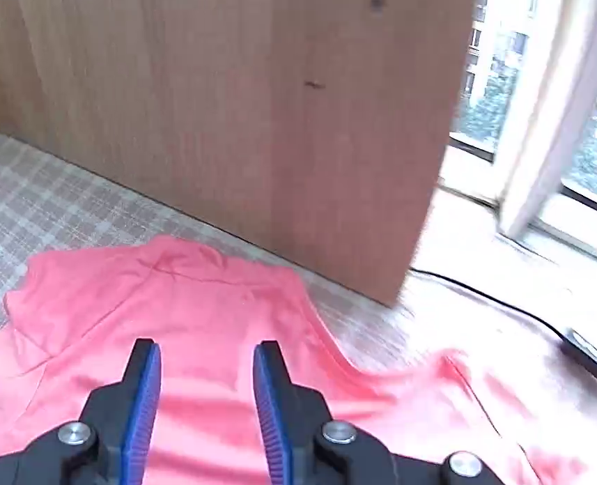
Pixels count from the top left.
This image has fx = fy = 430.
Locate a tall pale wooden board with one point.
<204, 19>
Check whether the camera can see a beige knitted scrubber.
no
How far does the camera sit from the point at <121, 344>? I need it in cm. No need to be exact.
roughly 30 cm
